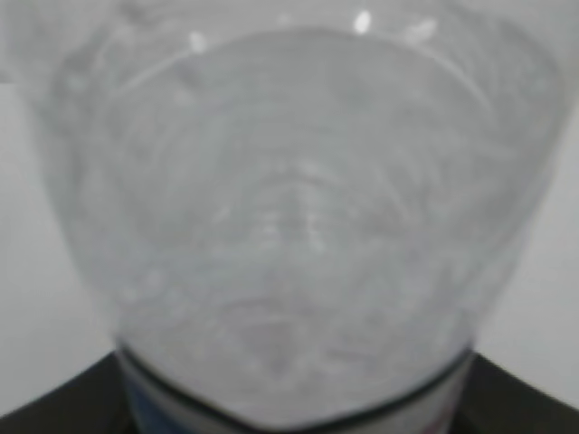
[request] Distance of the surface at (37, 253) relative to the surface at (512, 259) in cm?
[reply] Around 28.0 centimeters
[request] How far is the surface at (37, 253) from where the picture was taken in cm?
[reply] Around 27.5 centimeters
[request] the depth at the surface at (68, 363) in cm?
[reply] Around 21.7 centimeters
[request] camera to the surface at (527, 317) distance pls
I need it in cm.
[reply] Around 22.1 centimeters
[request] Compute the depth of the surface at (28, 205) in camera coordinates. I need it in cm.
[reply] Around 31.1 centimeters
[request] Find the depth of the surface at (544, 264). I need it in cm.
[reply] Around 24.6 centimeters
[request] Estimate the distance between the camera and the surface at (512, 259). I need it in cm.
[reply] Around 24.8 centimeters
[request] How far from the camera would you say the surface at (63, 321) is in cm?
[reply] Around 23.6 centimeters
